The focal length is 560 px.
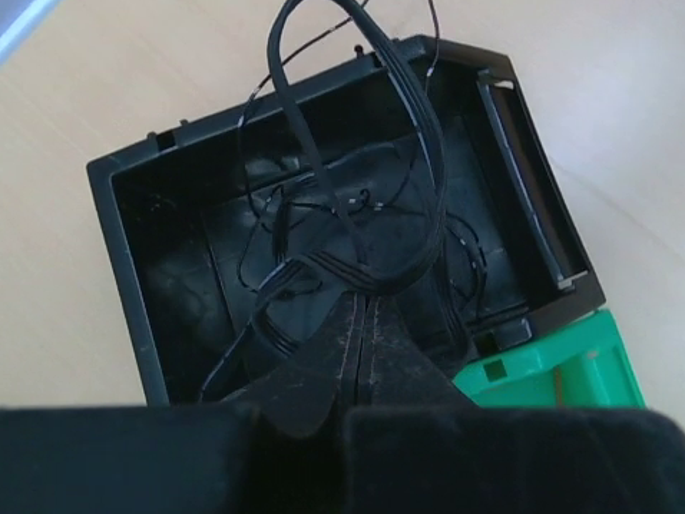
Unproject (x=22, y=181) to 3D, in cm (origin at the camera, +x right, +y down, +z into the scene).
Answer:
(-17.5, -4.2, 31.9)

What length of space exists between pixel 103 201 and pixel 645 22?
26.3 centimetres

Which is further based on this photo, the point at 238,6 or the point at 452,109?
the point at 238,6

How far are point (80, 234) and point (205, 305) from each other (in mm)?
97

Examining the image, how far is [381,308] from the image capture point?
0.418ft

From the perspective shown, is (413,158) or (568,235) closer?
(568,235)

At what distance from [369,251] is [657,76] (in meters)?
0.17

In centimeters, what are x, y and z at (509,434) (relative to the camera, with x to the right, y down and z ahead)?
(1.0, 1.1, 3.3)

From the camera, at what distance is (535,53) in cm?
27.2

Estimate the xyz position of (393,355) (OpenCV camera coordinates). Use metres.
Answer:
(0.009, 0.017, 0.098)

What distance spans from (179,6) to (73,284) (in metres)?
0.16

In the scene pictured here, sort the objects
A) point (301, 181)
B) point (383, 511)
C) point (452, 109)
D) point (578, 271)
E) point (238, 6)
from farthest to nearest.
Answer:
point (238, 6) > point (301, 181) > point (452, 109) > point (578, 271) > point (383, 511)

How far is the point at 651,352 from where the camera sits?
0.822 feet

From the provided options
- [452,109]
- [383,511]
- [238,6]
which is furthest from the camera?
[238,6]

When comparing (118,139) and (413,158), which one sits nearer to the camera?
(413,158)

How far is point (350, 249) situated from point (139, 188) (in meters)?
0.10

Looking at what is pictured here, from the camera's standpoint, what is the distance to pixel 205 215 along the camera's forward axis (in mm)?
284

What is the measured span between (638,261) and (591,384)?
0.08 metres

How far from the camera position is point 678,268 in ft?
0.82

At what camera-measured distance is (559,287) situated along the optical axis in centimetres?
21.7

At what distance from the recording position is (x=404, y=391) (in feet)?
0.27

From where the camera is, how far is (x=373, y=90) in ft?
0.72

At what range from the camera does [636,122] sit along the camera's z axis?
260mm
